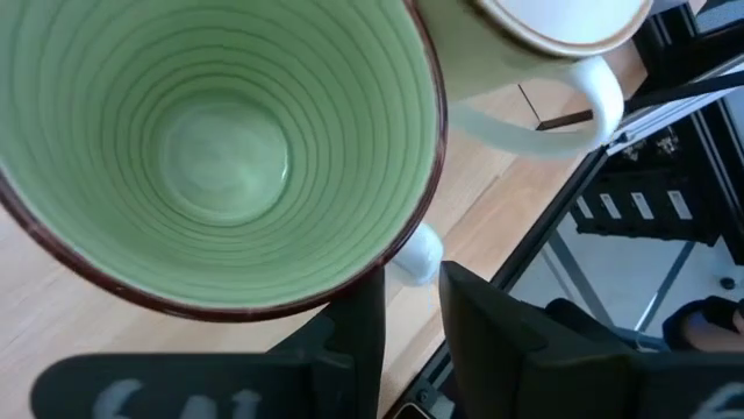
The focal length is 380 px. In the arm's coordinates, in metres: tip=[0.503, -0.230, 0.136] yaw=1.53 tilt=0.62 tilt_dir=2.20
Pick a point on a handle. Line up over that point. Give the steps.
Handle: at (587, 75)
Spot straight below the gripper: (284, 249)
Error right in the image ≈ 0.054 m
Error up in the image ≈ 0.063 m
Image right, in the arm's axes = (cos(yaw), sin(yaw)) = (cos(1.53), sin(1.53)) = (0.041, 0.999)
Image up, in the arm's axes = (-sin(yaw), cos(yaw)) = (-0.999, 0.041)
Move = error right × image right + error up × image up = 0.054 × (0.041, 0.999) + 0.063 × (-0.999, 0.041) = (-0.061, 0.057) m
Target = tip + move = (0.503, -0.230) + (-0.061, 0.057) = (0.442, -0.173) m
Length of the move = √((-0.061)² + 0.057²) = 0.083 m
Lined up before the move (within 0.02 m)? 0.083 ≥ 0.02, so no
